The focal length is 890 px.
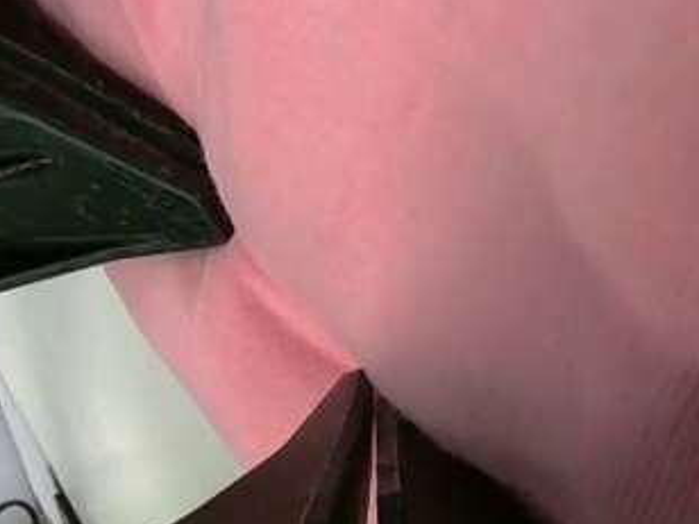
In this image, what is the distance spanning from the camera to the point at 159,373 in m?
0.302

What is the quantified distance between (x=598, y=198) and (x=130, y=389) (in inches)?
11.69

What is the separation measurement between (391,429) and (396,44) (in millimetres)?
48

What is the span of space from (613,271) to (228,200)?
0.082 m

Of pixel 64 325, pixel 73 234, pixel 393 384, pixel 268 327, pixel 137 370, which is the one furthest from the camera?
pixel 64 325

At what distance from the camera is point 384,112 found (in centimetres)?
10.5

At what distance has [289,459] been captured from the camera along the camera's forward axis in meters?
0.103

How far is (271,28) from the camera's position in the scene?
0.116 metres

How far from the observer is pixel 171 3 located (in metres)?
0.145

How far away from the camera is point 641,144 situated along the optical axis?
7.6cm

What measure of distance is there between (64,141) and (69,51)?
20 millimetres

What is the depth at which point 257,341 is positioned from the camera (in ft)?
0.553

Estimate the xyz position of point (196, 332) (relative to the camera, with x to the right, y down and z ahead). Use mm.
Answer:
(-31, 15, 186)

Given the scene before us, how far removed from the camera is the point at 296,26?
0.112 meters

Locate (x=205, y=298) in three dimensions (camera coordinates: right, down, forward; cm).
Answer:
(-2.9, 0.7, 18.1)

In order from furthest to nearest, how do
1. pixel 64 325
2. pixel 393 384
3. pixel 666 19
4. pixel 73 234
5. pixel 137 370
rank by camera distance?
pixel 64 325
pixel 137 370
pixel 73 234
pixel 393 384
pixel 666 19

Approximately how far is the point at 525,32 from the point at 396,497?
0.048 meters

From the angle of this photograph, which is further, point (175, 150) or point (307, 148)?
point (175, 150)

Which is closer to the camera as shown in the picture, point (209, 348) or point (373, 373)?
point (373, 373)

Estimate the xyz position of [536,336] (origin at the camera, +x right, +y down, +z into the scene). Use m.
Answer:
(0.020, 0.008, 0.095)

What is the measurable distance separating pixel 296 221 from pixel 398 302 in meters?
0.021

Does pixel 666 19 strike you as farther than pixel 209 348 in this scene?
No

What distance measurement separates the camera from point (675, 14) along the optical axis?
0.228ft
